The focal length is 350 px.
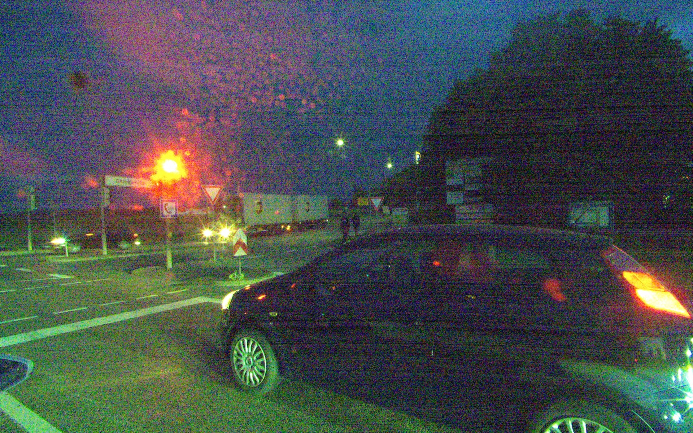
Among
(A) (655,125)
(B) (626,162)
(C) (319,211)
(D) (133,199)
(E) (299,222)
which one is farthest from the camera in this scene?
(C) (319,211)

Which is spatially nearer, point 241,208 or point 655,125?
point 655,125

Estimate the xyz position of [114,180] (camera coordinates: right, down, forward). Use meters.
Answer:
(-11.43, -2.00, 17.40)

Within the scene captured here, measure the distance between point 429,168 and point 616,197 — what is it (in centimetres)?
1129

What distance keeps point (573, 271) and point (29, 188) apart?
27.7 m

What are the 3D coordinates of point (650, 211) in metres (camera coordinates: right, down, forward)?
(26.49, -0.98, 30.90)

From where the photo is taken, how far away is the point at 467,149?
26.7 meters

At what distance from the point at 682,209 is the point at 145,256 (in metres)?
38.5

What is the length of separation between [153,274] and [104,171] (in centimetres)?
956

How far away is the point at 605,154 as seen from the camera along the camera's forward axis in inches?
844

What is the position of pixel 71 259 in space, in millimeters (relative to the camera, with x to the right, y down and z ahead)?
(-12072, 1541, 15512)

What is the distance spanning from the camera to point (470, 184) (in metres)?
24.8

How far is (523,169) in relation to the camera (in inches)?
850

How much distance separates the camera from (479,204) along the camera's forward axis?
24489 mm

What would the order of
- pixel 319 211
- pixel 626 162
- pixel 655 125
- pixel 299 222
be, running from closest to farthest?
pixel 655 125, pixel 626 162, pixel 299 222, pixel 319 211

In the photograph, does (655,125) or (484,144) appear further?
(484,144)

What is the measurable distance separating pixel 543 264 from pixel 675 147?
24.8 m

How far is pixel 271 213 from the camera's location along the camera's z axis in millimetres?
34648

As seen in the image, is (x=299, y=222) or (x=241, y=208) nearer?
(x=241, y=208)

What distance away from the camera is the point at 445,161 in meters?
25.0

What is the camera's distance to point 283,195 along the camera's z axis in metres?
36.5

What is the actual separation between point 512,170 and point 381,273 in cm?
1854

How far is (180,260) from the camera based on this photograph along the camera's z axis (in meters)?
15.1
